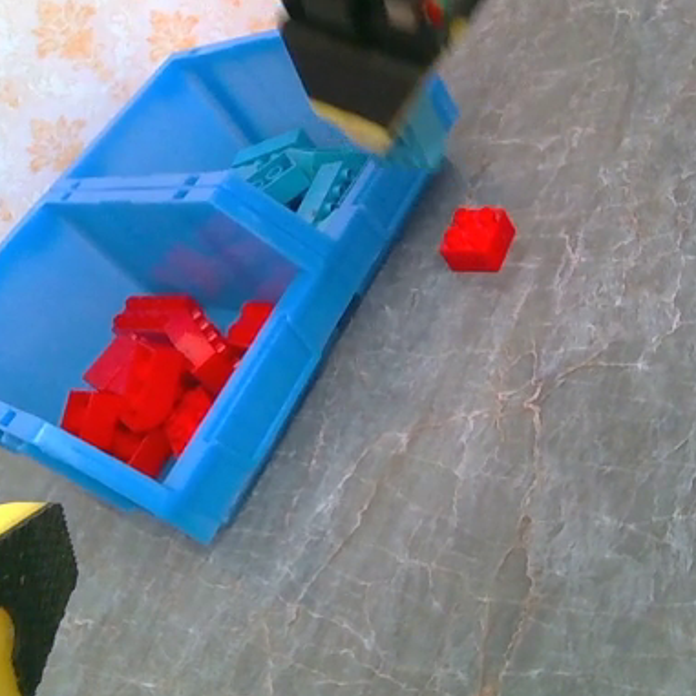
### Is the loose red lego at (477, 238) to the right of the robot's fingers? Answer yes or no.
Yes

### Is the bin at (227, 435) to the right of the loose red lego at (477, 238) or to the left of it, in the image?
left

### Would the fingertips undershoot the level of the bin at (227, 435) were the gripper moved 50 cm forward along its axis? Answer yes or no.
No

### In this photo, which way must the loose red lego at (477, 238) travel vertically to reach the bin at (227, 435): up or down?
down

